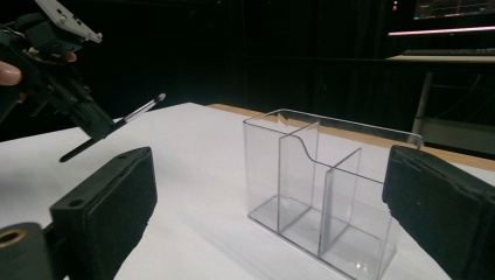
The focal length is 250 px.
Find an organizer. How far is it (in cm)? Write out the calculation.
Position in the image: (305, 191)
Edges: (309, 253), (336, 119)
Span in pixels = sqrt((336 - 309)**2 + (253 - 119)**2) = 137 px
True span ~ 11.6 cm
Distance from the camera = focal length * true span / span in pixels = 250 * 11.6 / 137 = 21.2 cm
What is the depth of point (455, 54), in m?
1.206
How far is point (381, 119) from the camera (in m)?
1.990
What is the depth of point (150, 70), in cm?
120.3
